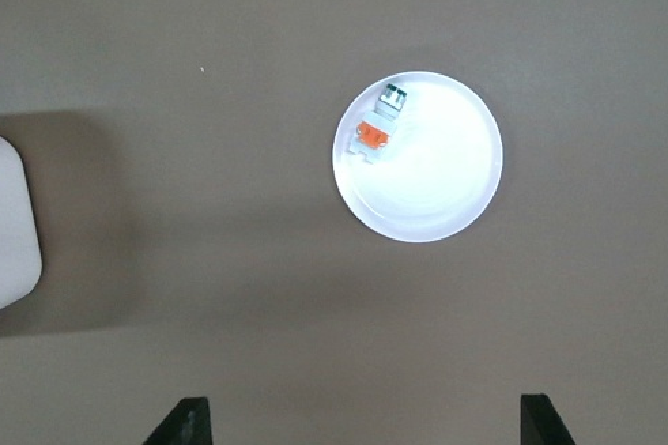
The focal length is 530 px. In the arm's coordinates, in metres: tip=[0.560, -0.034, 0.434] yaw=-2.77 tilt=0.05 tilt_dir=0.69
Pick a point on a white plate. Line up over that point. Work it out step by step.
White plate: at (431, 184)
Spot straight below the gripper: (404, 217)
Gap right in the image ~ 0.033 m
Gap up in the image ~ 0.037 m
Image right, in the arm's axes = (cos(yaw), sin(yaw)) = (cos(-2.77), sin(-2.77)) = (-0.932, -0.363)
Image up, in the arm's axes = (-sin(yaw), cos(yaw)) = (0.363, -0.932)
Move = gap right * image right + gap up * image up = 0.033 * (-0.932, -0.363) + 0.037 * (0.363, -0.932) = (-0.017, -0.046) m
New position = tip + move = (0.560, -0.034) + (-0.017, -0.046) = (0.543, -0.080) m
Length of the move = sqrt((-0.017)**2 + (-0.046)**2) = 0.049 m
Lined up already (within 0.02 m)? 0.049 >= 0.02, so no
